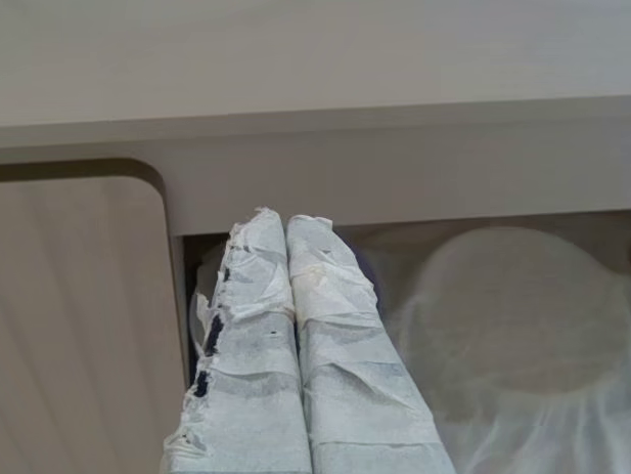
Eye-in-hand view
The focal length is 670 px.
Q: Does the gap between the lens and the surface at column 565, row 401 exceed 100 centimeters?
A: no
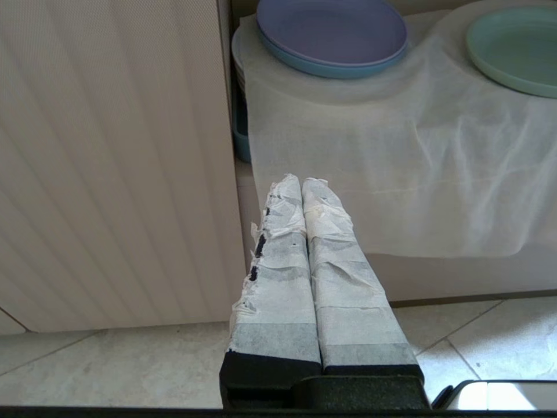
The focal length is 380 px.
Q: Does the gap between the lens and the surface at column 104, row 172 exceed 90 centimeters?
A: no
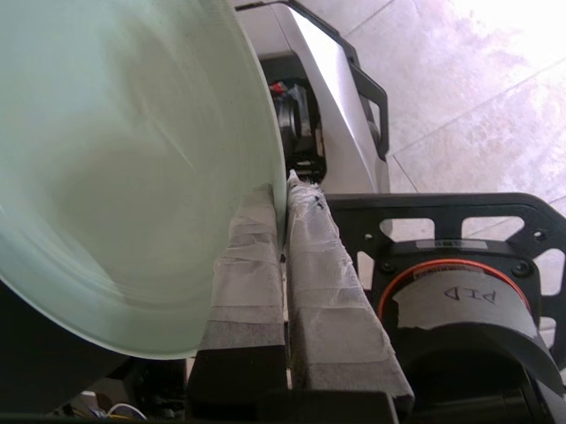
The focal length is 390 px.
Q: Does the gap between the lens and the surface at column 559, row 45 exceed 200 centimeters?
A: no
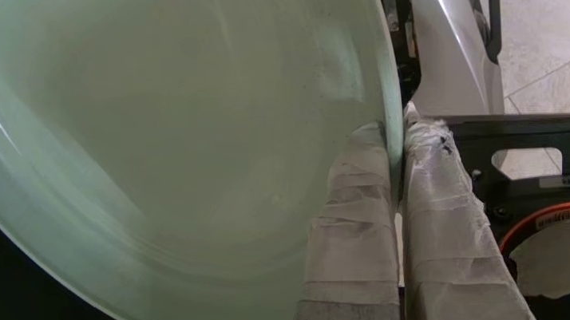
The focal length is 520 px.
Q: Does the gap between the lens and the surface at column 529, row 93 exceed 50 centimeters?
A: yes
